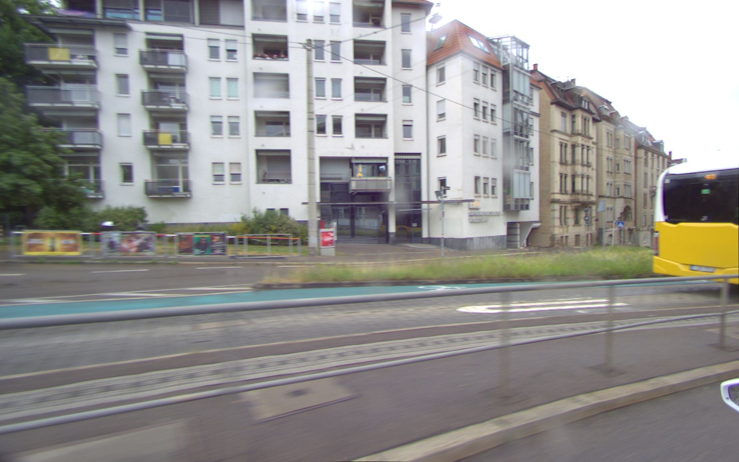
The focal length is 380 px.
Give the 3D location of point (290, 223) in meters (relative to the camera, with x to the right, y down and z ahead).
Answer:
(-5.82, -0.72, 26.93)

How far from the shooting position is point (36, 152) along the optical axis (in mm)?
17927

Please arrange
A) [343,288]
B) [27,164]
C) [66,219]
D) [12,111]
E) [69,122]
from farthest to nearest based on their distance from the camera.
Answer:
1. [69,122]
2. [66,219]
3. [12,111]
4. [27,164]
5. [343,288]

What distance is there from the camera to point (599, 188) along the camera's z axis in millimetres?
50464

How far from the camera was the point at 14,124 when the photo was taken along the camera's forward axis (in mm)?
17460

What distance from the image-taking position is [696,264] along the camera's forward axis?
31.2 ft

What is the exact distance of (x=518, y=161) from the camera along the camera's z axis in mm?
35383

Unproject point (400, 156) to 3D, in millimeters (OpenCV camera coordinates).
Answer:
(2340, -6175, 31297)

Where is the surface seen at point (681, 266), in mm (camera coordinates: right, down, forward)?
(7993, 807, 9813)

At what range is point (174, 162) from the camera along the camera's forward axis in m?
29.2

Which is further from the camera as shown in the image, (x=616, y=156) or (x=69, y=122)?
(x=616, y=156)

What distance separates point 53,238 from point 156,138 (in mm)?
15559

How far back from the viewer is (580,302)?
8.15 m

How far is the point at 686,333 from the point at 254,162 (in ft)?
91.3

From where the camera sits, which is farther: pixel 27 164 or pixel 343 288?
pixel 27 164

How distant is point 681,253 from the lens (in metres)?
9.77

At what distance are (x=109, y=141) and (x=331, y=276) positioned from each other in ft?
86.6

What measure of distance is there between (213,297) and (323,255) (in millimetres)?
11567

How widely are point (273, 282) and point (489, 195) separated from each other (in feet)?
86.5

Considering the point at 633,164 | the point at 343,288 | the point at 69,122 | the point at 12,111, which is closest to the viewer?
the point at 343,288

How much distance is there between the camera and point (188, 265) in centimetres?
1467

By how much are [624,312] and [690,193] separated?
572 cm

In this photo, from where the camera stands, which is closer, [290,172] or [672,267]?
[672,267]
